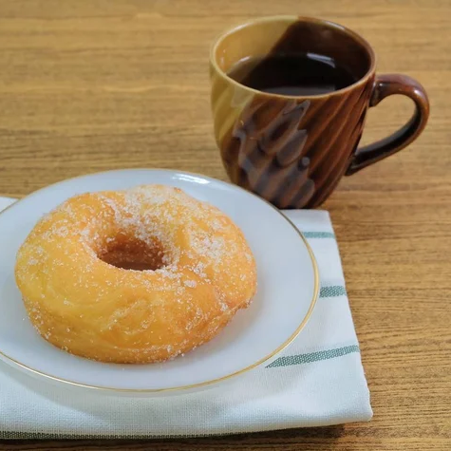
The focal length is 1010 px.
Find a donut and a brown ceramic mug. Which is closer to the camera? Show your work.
Donut: pixel (133, 274), depth ≈ 44.3 cm
Brown ceramic mug: pixel (301, 124), depth ≈ 51.8 cm
Compare the depths: 44.3 < 51.8
Closer to the camera: donut
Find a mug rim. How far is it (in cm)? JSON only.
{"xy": [301, 19], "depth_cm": 56.4}
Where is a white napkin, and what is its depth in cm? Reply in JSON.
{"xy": [59, 410], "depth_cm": 42.7}
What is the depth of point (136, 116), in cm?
65.1
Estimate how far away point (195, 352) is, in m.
0.442
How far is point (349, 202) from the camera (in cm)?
57.6
